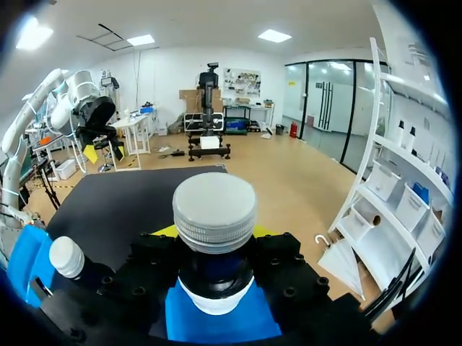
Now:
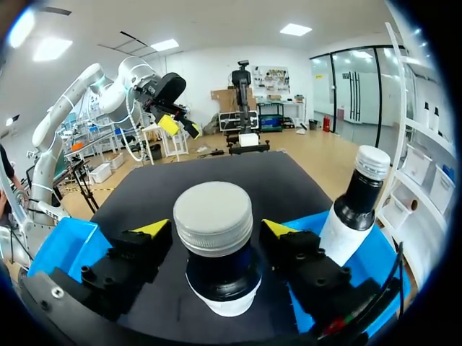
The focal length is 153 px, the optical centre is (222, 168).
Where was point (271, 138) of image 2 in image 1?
[234, 141]
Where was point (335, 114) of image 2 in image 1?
[303, 121]
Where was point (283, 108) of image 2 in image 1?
[250, 112]
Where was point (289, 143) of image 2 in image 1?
[253, 147]
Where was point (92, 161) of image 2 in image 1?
[59, 156]
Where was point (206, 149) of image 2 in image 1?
[168, 149]
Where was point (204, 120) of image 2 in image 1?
[170, 119]
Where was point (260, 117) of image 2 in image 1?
[225, 120]
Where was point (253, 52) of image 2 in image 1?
[227, 54]
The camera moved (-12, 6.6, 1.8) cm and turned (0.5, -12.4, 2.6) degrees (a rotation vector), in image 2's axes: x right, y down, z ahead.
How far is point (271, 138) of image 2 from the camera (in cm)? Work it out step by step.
Match in image 1: (234, 141)
Lens distortion: small
With the camera's turn undone = (234, 141) rotated by (-0.5, 12.4, -2.6) degrees = (267, 140)
Parallax in x = 267 - 271 = -4 px, too small to triangulate
Depth: about 323.6 cm
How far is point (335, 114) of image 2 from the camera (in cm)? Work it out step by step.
Match in image 1: (303, 121)
Lens distortion: too large to triangulate
Depth: about 307.8 cm
